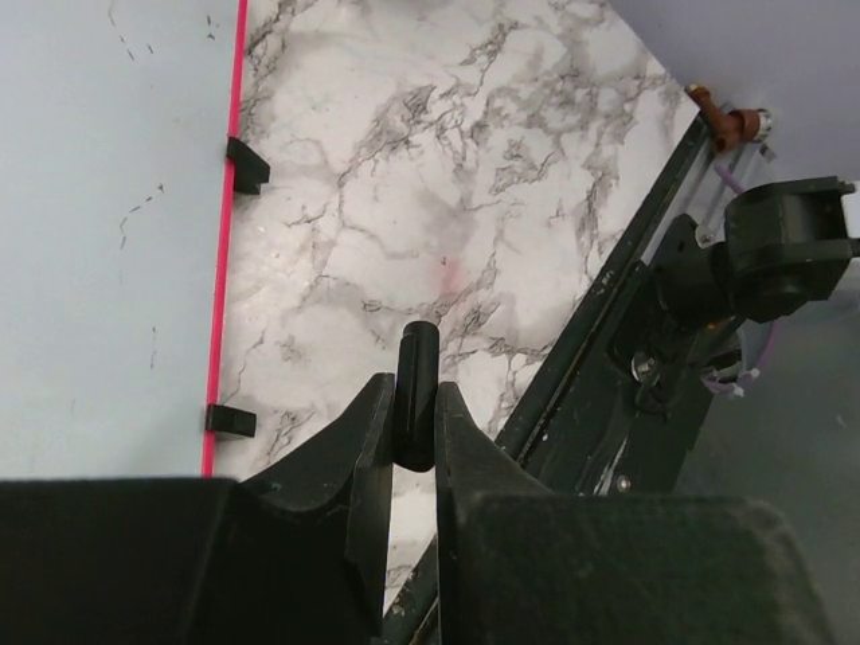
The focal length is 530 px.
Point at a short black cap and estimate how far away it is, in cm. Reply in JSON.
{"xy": [418, 355], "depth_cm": 14.5}
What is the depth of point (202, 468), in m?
0.249
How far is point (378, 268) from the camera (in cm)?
35.6
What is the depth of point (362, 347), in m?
0.335
